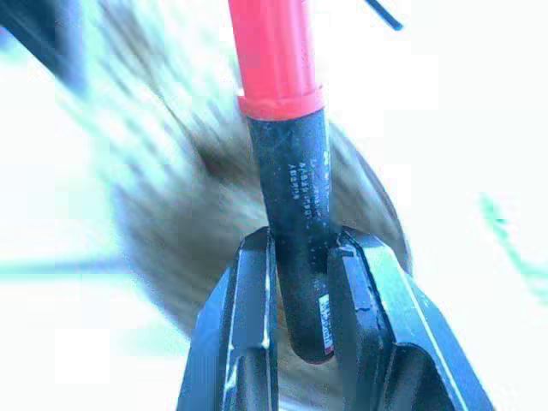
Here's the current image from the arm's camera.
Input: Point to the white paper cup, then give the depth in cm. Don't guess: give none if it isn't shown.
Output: none
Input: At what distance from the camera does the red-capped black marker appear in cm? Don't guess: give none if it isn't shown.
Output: 8.2 cm or so.
